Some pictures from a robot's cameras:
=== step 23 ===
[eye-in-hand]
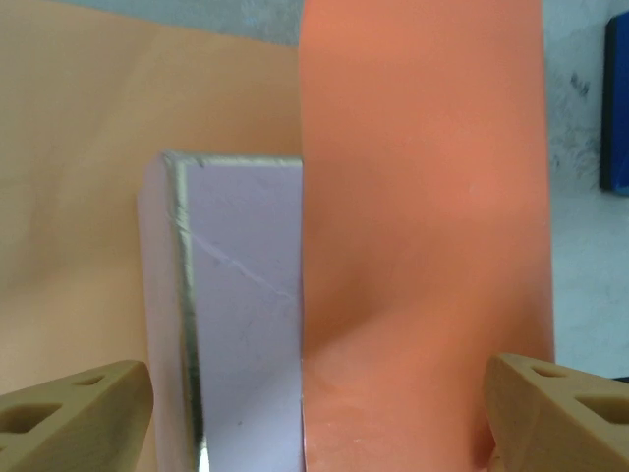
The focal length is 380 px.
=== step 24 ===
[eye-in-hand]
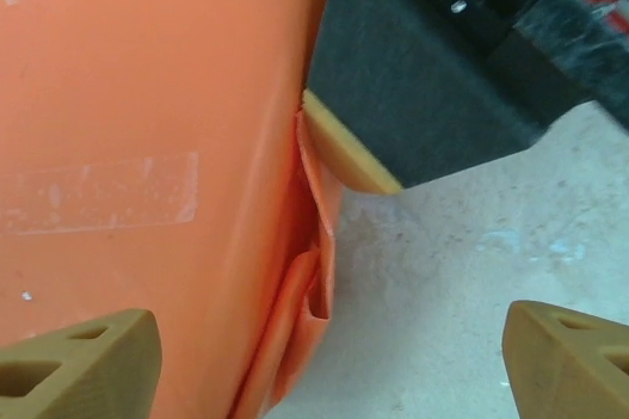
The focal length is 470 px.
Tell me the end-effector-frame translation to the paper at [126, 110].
Left by 56 millimeters; up by 26 millimeters; forward by 52 millimeters
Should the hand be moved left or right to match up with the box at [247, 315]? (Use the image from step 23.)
Left
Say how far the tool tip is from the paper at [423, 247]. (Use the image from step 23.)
51 millimeters
